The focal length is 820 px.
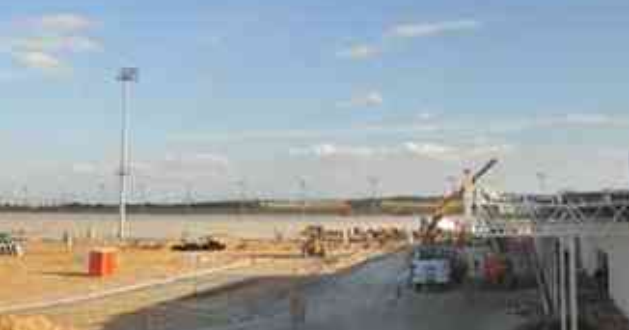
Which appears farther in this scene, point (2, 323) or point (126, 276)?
point (126, 276)

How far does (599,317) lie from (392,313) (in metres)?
10.6

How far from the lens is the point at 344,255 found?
77.8m

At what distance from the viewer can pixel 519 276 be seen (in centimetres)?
5002

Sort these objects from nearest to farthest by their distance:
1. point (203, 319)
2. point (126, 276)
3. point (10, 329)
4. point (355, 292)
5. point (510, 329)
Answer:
point (10, 329)
point (510, 329)
point (203, 319)
point (355, 292)
point (126, 276)

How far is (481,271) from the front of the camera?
169 ft

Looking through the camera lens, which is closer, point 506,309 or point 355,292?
point 506,309

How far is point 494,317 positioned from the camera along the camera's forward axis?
38.6 m

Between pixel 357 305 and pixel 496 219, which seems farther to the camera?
pixel 357 305

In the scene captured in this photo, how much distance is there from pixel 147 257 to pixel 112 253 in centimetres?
1396

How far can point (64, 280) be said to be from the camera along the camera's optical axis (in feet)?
196

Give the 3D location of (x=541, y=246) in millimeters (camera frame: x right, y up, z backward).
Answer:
(12337, -4450, -43534)

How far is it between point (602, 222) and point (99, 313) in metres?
26.7

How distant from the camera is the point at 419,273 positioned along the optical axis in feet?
162

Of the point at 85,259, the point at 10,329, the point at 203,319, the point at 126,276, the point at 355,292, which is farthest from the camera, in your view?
the point at 85,259

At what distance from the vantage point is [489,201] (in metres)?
28.0

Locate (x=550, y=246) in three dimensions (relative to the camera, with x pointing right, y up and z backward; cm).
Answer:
(1098, -380, -3710)

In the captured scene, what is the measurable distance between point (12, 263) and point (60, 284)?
16.3 meters

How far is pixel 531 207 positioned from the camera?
27629 millimetres

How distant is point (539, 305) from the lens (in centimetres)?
4087

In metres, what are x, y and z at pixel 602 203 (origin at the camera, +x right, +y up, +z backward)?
(9.91, -1.35, -27.19)

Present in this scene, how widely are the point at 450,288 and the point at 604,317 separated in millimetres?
15005

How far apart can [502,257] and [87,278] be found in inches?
1157
